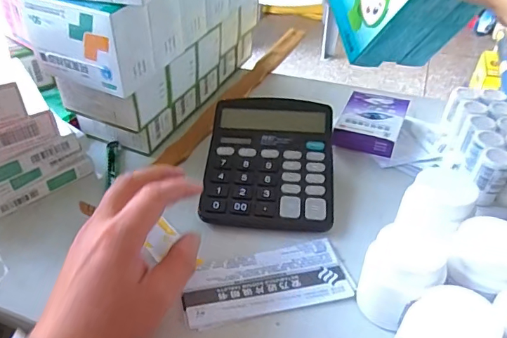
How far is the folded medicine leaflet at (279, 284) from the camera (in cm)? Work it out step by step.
Edges: (182, 304), (345, 268)
True size ≈ 12.9 cm
Size in pixels = √((345 - 182)² + (304 - 268)²) = 167 px
Focal length ≈ 450 px
Depth = focal length · true size / size in pixels = 450 · 12.9 / 167 = 34.8 cm
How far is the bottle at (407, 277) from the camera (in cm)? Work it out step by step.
Edges: (419, 229), (385, 330)
True size ≈ 7.3 cm
Size in pixels = √((419 - 385)² + (330 - 229)²) = 107 px
Depth = focal length · true size / size in pixels = 450 · 7.3 / 107 = 30.7 cm
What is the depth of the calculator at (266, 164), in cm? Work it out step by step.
Edges: (205, 166), (332, 166)
True size ≈ 12.3 cm
Size in pixels = 332 - 205 = 127 px
Depth = focal length · true size / size in pixels = 450 · 12.3 / 127 = 43.6 cm
